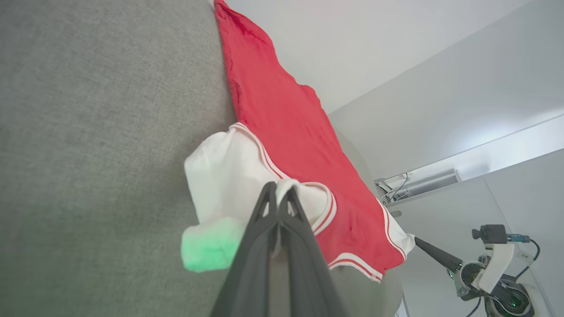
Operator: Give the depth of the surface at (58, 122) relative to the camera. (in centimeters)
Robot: approximately 13.0 cm
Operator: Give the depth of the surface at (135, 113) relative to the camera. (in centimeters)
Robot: approximately 16.7 cm
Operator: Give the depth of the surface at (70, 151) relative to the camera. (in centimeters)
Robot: approximately 13.0 cm
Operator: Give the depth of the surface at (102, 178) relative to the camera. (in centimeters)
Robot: approximately 13.8 cm
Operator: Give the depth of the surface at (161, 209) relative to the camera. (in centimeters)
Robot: approximately 15.9 cm
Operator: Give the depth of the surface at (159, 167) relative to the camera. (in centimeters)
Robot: approximately 16.7 cm
